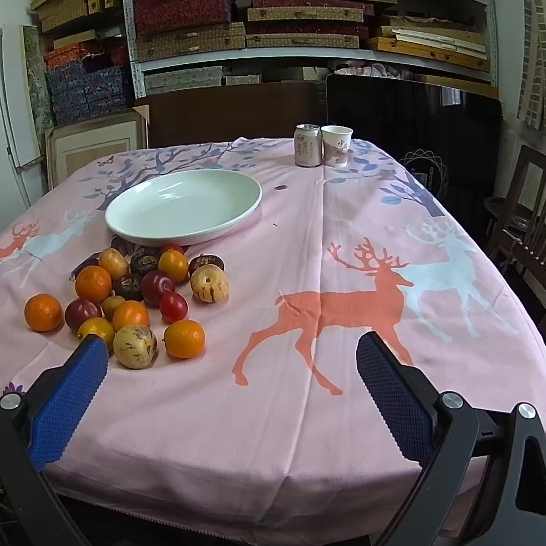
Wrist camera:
Across, is the speckled pale fruit at (x=208, y=283) bigger than 3 inches? (yes/no)
Answer:
No
Could you estimate how far the small orange at (x=43, y=310) is from the camera in inches? Reply in plain English.
Answer:
The z-distance from the camera to the small orange at (x=43, y=310) is 11.3 inches.
